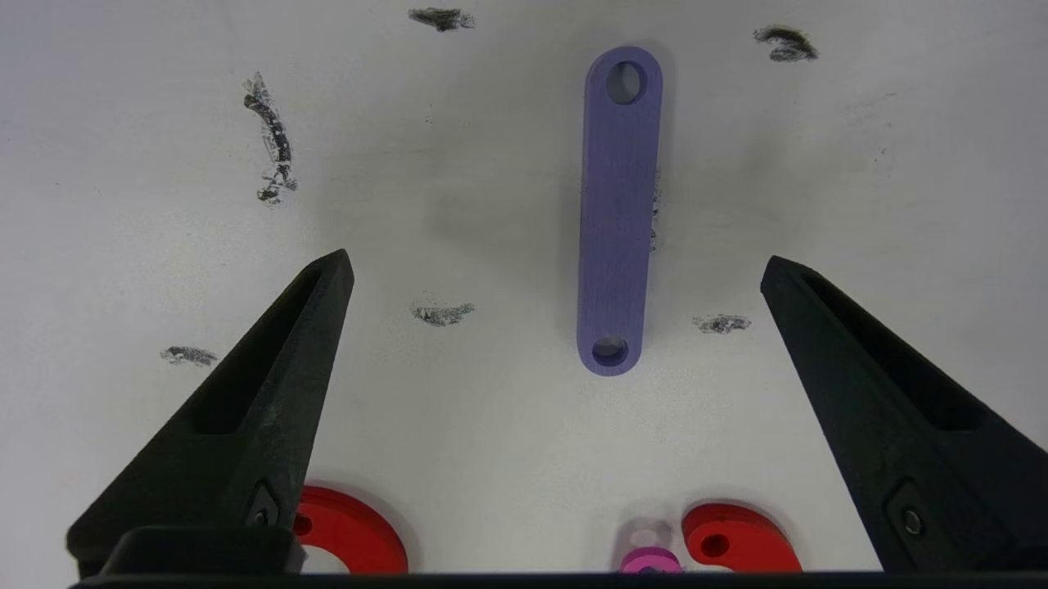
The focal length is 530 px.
what is distance of the short purple bar located at (619, 213) to the camera
(in mm) -> Approx. 139 mm
Grasp planning: width of the short purple bar located at (619, 213)? (in mm) -> Approx. 20 mm
Longest visible extent of the short purple bar located at (619, 213)? (in mm) -> Approx. 88 mm
